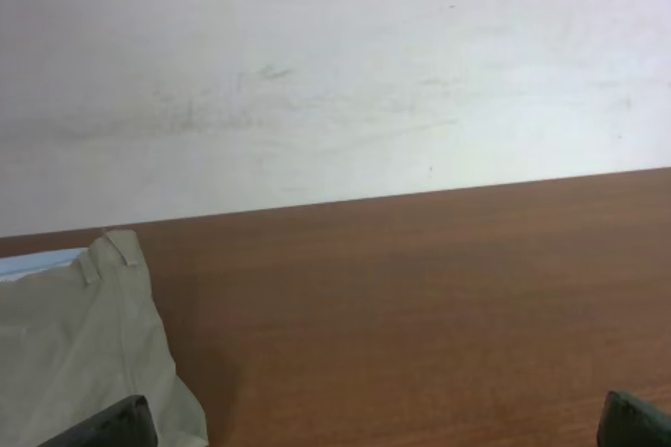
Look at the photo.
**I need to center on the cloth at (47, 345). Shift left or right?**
left

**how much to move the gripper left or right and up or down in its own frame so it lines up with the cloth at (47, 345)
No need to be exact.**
left: 27 centimeters; down: 15 centimeters

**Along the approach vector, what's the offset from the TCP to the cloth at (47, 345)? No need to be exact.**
approx. 22 centimeters

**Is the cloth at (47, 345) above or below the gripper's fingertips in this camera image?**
above

